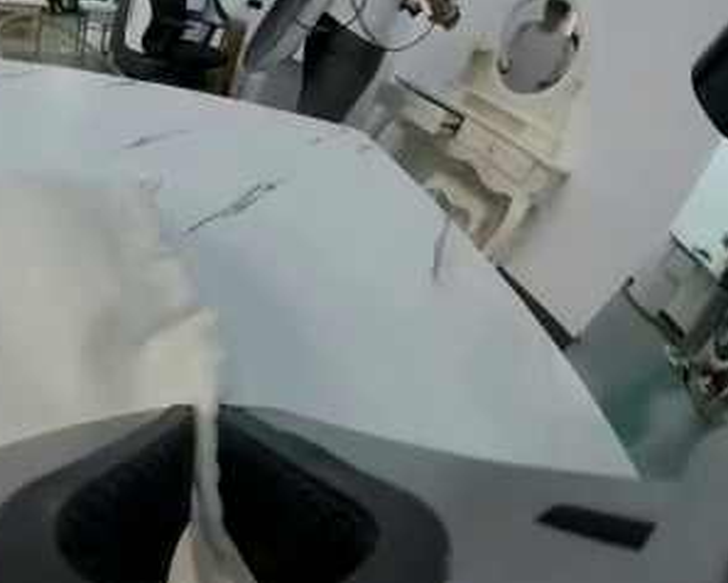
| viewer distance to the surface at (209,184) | 28.9 cm |
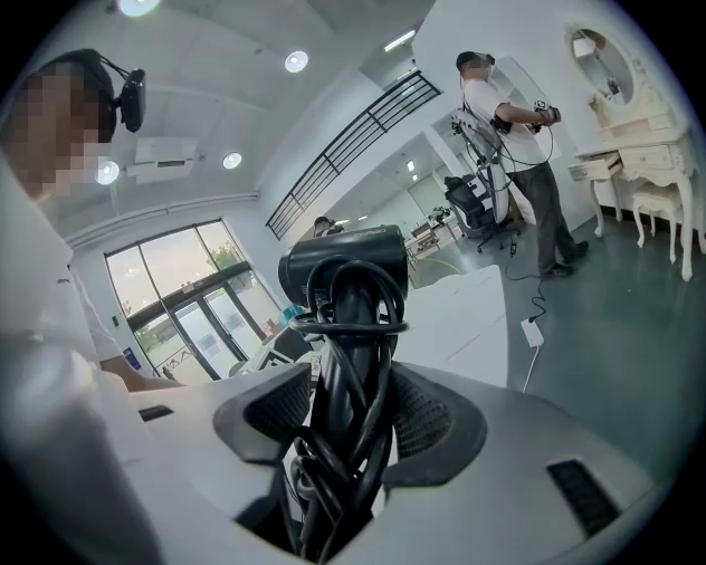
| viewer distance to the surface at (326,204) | 437.4 cm |
